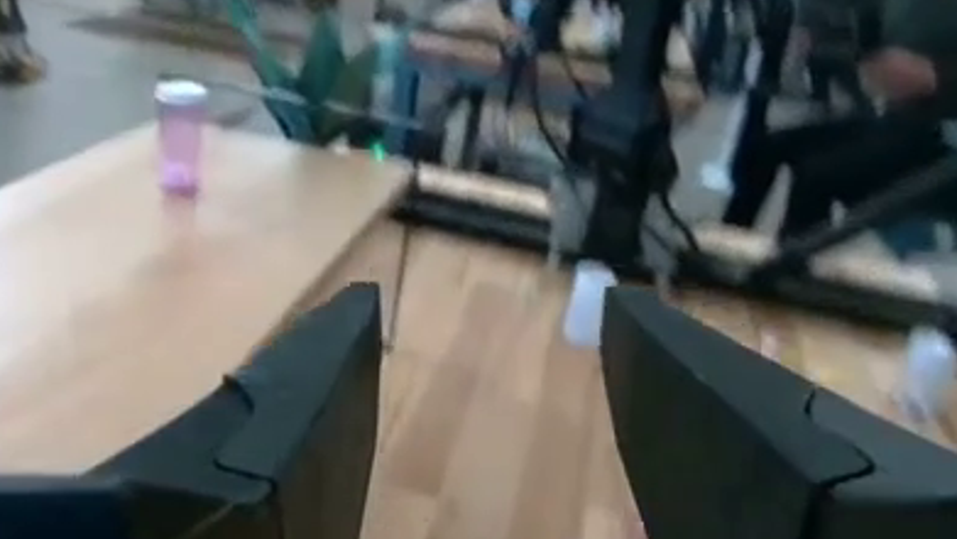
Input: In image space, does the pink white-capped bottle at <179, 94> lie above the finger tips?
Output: Yes
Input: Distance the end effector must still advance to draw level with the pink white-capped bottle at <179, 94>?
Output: 33.5 cm
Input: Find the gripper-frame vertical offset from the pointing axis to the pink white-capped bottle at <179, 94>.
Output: 4.7 cm down
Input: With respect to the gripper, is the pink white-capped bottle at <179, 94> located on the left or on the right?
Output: Left
